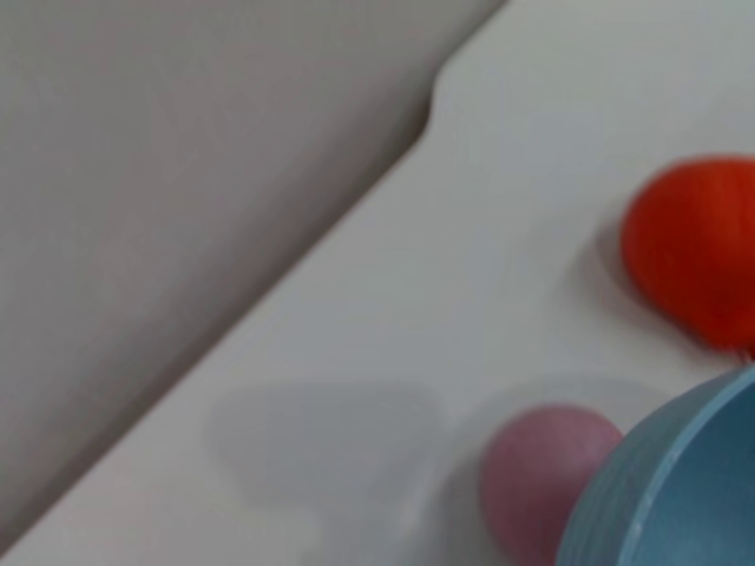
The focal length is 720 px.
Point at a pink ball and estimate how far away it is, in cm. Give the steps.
Position in the image: (543, 478)
Endpoints: (500, 543), (573, 407)
Size in pixels = √((573 - 500)² + (543 - 407)²) = 154 px
True size ≈ 6.1 cm
Distance = focal length · true size / size in pixels = 720 · 6.1 / 154 = 28.5 cm
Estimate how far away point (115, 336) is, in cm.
33.8
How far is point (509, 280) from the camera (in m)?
0.360
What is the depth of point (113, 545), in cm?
31.4
